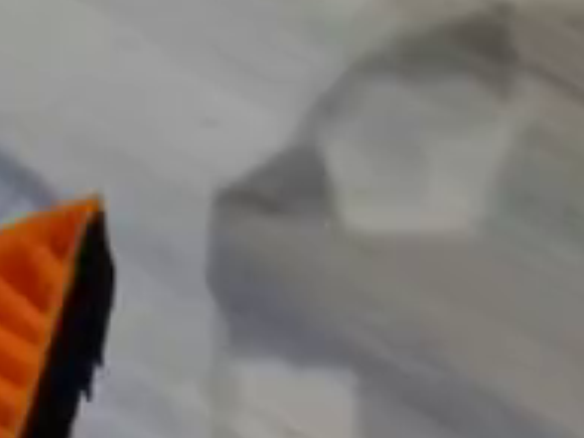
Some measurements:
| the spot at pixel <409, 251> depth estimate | 34.8 cm. |
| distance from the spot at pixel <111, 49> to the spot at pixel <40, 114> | 3.2 cm. |
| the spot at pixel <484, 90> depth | 33.6 cm. |
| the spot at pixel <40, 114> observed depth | 35.9 cm. |
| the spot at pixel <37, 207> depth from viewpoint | 36.4 cm. |
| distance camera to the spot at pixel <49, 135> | 35.9 cm. |
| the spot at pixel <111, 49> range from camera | 35.2 cm. |
